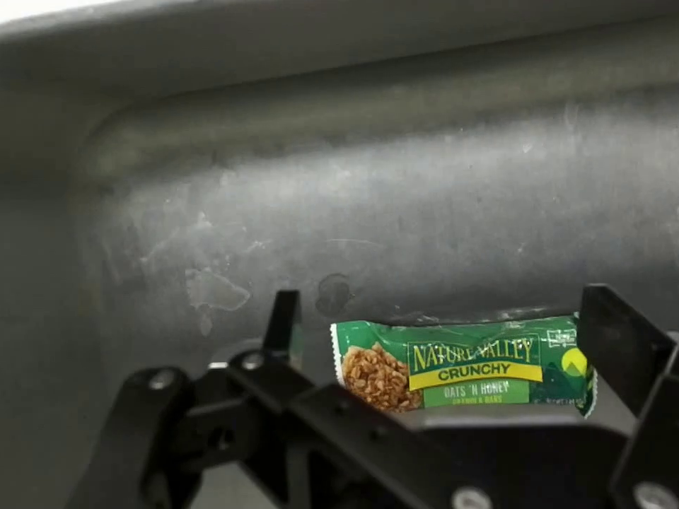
farthest of point (25, 379) and the packet located at (472, 364):
The packet located at (472, 364)
farthest of point (530, 27) and point (351, 242):
Point (351, 242)
farthest of point (480, 447) and point (410, 148):
Point (410, 148)
distance camera to point (547, 51):
10 inches
range to point (192, 174):
11 inches
spatial distance point (547, 51) to the packet located at (472, 364):
6 inches
